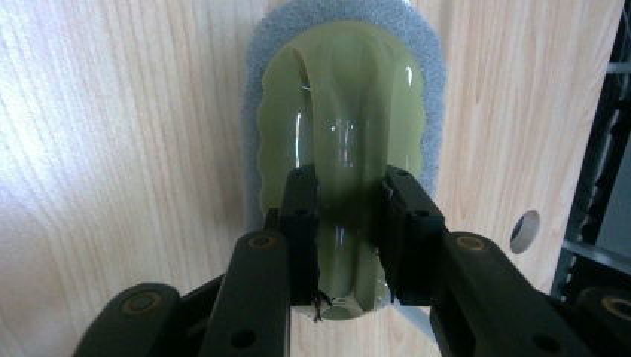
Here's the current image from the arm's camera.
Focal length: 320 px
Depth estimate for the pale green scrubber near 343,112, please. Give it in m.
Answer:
0.091
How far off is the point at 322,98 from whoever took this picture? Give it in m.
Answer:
0.090
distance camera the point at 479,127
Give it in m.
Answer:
0.260
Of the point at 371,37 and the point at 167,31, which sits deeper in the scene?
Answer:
point at 167,31
